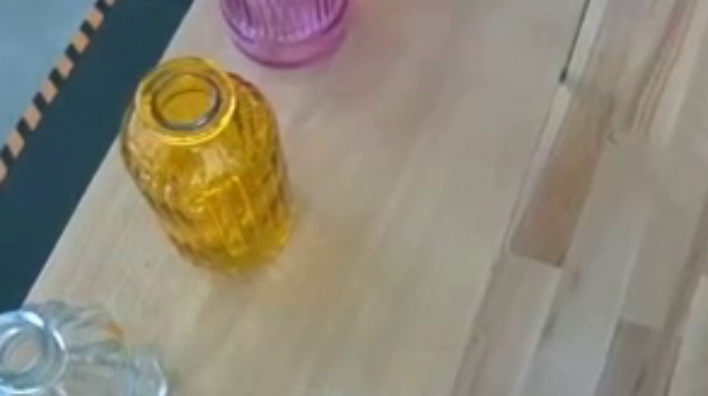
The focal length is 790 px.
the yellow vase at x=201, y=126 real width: 2.2 inches
